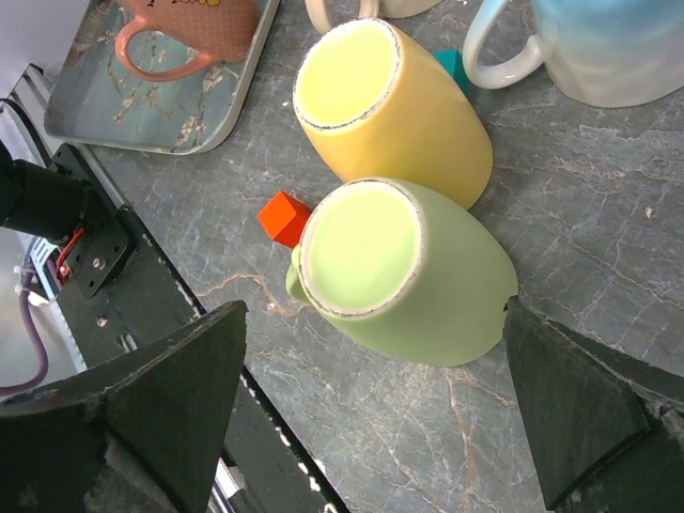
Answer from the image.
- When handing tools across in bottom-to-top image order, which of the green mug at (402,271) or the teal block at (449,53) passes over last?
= the teal block
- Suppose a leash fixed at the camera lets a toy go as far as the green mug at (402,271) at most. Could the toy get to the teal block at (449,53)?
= no
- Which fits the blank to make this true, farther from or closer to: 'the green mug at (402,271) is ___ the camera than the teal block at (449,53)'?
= closer to
